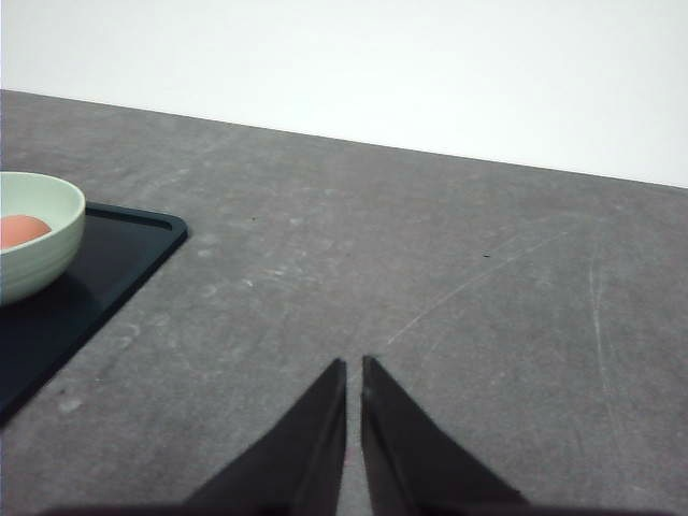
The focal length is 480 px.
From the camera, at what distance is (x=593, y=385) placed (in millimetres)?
323

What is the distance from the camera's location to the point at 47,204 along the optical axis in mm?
363

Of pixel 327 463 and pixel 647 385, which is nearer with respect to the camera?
pixel 327 463

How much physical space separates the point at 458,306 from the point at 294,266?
0.139 m

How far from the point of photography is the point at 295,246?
0.437 meters

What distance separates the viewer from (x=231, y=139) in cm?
67.7

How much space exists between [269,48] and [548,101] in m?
0.392

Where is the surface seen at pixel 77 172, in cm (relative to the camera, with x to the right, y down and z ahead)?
(-29.6, -9.1, 52.6)

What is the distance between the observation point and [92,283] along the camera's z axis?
0.354 m

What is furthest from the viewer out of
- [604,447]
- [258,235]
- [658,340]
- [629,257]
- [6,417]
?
[629,257]

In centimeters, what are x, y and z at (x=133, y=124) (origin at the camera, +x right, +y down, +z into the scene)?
(-30.7, -18.5, 68.4)

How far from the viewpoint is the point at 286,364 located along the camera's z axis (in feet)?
1.011

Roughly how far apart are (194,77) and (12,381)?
560 millimetres

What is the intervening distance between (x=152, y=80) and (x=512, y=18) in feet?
1.689

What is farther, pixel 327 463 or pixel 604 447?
pixel 604 447

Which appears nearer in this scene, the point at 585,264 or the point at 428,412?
the point at 428,412

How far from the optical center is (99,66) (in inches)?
28.73

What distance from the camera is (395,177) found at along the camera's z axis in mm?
614

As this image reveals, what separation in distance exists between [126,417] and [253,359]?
0.078 metres

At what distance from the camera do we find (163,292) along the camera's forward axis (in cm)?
36.0

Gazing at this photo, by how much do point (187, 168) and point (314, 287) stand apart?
27.7cm

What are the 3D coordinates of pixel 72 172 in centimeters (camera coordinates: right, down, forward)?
(-30.1, -9.0, 52.4)

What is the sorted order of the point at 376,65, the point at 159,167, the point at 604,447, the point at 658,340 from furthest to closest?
the point at 376,65 > the point at 159,167 > the point at 658,340 > the point at 604,447
